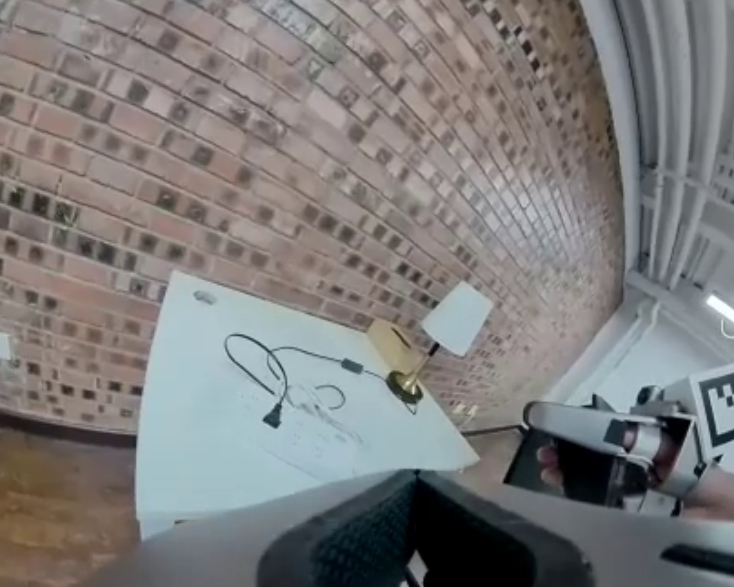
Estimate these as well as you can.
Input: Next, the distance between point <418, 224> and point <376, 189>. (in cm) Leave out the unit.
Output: 20.0
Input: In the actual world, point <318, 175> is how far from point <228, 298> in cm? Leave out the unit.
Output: 39.6
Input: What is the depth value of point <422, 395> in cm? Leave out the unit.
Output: 79.5
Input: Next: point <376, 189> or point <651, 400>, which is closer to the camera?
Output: point <651, 400>
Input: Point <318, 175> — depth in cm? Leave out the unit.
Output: 71.9
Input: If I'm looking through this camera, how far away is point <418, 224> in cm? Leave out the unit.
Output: 92.3
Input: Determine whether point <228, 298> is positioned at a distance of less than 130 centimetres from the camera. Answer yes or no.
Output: yes
